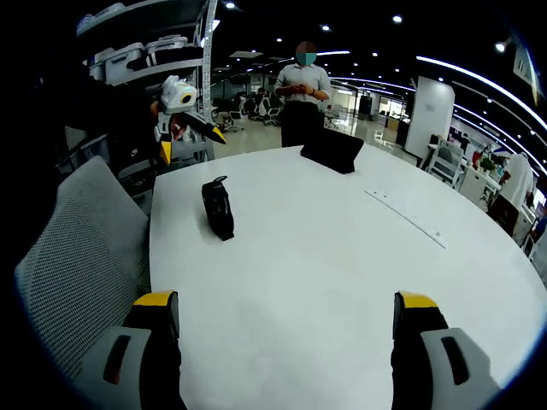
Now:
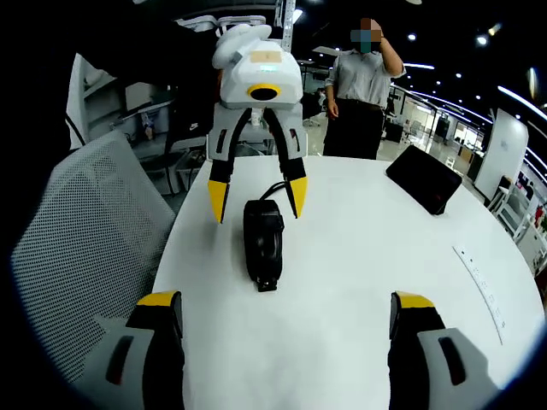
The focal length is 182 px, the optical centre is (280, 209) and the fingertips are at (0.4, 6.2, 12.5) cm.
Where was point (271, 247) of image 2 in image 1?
[223, 205]
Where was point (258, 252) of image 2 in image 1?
[216, 209]
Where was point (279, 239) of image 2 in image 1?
[227, 201]
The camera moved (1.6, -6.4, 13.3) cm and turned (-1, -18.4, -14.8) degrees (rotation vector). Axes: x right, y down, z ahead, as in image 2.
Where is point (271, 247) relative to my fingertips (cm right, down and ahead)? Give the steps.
Match in image 1: (223, 205)
Lens distortion: small
With the camera's turn undone = (223, 205) rotated by (1, 18.4, 14.8) degrees = (286, 196)
Shift in y = 196 - 247 = -51 px
Pixels from centre = 196 - 209 = -13 px
Depth = (focal length * move down - pixels from centre * move ahead) / shift = (182 * (-6.4) - (-13) * 13.3) / (-51) = (-1164.8 - (-172.9)) / (-51) = -991.9 / (-51) = 19.4 cm
Right of the camera = (x - centre x) * depth / focal length = (271 - 280) * 19.4 / 182 = -1.0 cm
Down from the camera = (y - centre y) * depth / focal length = (247 - 209) * 19.4 / 182 = 4.1 cm
From the fingertips = (right, down, depth) - fingertips = (-1.0, 4.1, 19.4) - (0.4, 6.2, 12.5) = (-1.4, -2.1, 6.9) cm
Between the fingers? no
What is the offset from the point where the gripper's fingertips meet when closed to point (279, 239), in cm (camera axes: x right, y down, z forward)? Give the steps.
Match in image 1: (227, 201)
Lens distortion: small
With the camera's turn undone = (227, 201) rotated by (1, 18.4, 14.8) degrees = (290, 193)
Shift in y = 193 - 239 = -46 px
Pixels from centre = 193 - 209 = -16 px
Depth = (focal length * move down - pixels from centre * move ahead) / shift = (182 * (-6.4) - (-16) * 13.3) / (-46) = (-1164.8 - (-212.8)) / (-46) = -952 / (-46) = 20.7 cm
Right of the camera = (x - centre x) * depth / focal length = (279 - 280) * 20.7 / 182 = -0.1 cm
Down from the camera = (y - centre y) * depth / focal length = (239 - 209) * 20.7 / 182 = 3.4 cm
From the fingertips = (right, down, depth) - fingertips = (-0.1, 3.4, 20.7) - (0.4, 6.2, 12.5) = (-0.5, -2.8, 8.2) cm
Between the fingers? no
